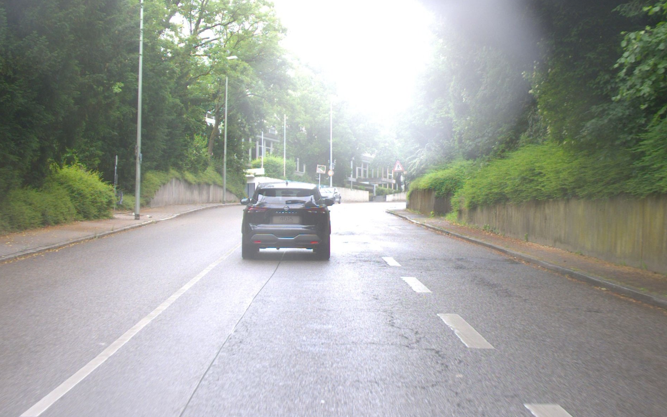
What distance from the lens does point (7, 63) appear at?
3024 centimetres

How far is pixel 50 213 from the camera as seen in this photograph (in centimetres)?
3725

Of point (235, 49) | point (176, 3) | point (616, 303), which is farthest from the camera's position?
point (235, 49)

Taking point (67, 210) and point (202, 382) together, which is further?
point (67, 210)

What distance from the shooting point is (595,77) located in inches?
930

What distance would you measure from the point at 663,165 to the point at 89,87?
21699mm

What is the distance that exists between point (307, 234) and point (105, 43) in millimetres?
14392

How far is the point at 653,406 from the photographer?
8.60 m

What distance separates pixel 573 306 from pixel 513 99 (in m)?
24.2

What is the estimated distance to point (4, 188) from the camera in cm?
3256

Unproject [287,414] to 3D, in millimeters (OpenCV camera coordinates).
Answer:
(-308, 1375, 8170)

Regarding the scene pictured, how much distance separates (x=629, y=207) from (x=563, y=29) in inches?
145

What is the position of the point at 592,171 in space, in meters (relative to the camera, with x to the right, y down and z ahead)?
(5.62, -0.80, 26.34)

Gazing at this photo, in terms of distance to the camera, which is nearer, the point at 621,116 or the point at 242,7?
the point at 621,116

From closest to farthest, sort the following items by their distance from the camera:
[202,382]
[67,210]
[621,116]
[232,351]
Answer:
[202,382], [232,351], [621,116], [67,210]

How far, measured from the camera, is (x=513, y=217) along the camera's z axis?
3839 cm

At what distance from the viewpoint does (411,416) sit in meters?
8.13

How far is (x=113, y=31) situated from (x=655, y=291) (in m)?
20.1

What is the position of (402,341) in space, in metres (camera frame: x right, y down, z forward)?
(0.67, 1.28, 11.79)

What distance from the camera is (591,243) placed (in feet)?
88.5

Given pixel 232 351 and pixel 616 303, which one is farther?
pixel 616 303

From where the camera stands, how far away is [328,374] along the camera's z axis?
9.94m

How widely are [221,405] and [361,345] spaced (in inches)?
128
